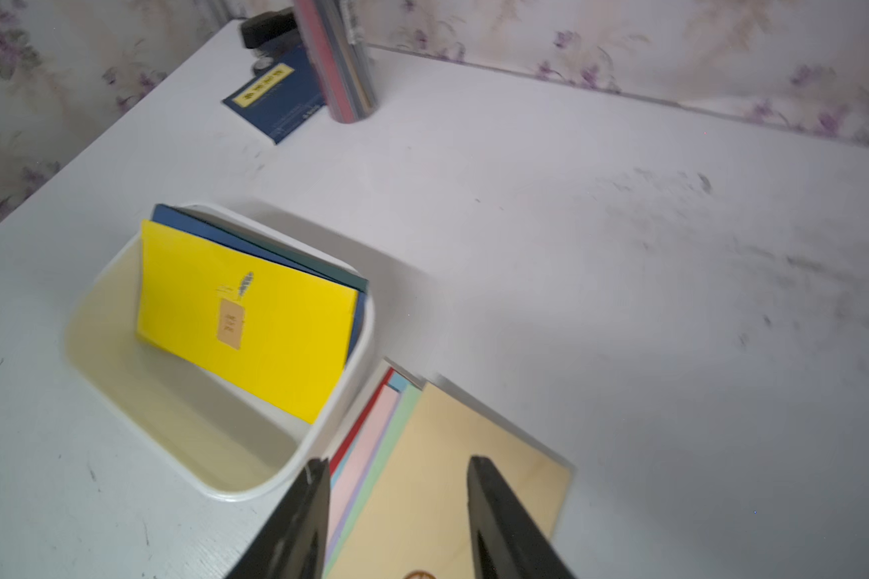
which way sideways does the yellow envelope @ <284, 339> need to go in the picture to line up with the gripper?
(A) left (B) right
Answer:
(B) right
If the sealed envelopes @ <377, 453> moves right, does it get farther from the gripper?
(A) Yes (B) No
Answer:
(B) No
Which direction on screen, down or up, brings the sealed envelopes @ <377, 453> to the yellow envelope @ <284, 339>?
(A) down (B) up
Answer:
(B) up
